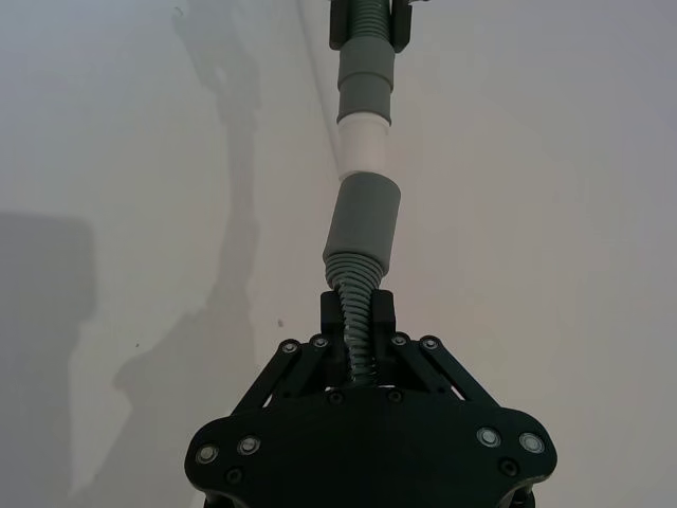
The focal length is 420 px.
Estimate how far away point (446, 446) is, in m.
0.103
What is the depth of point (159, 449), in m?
0.182
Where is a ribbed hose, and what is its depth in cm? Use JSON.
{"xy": [361, 25], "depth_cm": 19.7}
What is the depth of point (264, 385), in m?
0.136
